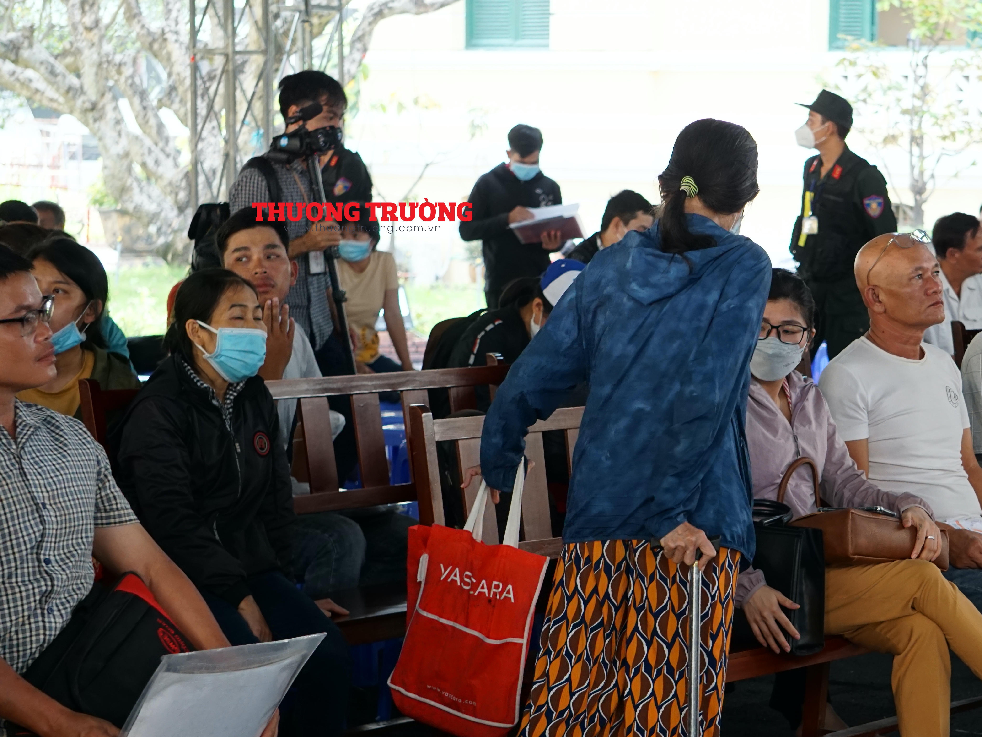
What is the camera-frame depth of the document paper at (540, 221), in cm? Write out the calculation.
Opposite edges: (509, 228), (577, 220)
True span across the line of sight ≈ 30.9 cm
Span in the image = √((577 − 509)² + (228 − 220)²) = 68 px
Focal length ≈ 3260 px
Distance = focal length × true span ÷ span in the image = 3260 × 30.9 ÷ 68 = 1481.4 cm
